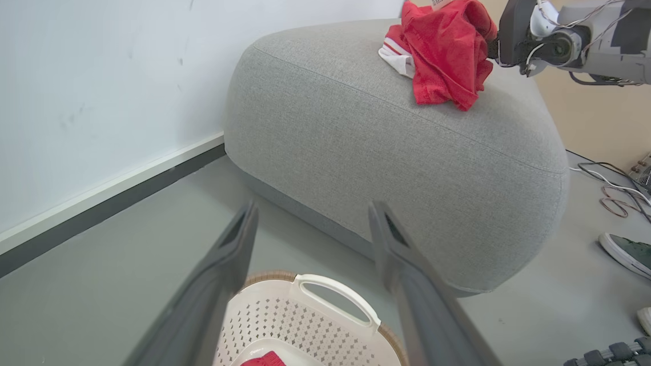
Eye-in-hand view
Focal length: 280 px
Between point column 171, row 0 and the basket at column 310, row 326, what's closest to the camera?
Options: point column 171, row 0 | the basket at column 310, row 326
the basket at column 310, row 326
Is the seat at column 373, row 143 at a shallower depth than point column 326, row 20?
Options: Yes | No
Yes
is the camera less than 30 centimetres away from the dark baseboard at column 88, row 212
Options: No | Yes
No
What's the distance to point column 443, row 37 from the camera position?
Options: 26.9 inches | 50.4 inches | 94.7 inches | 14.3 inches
14.3 inches
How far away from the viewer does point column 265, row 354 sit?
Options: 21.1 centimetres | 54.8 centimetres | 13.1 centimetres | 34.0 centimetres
34.0 centimetres
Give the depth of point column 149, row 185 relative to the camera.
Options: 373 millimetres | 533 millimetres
533 millimetres
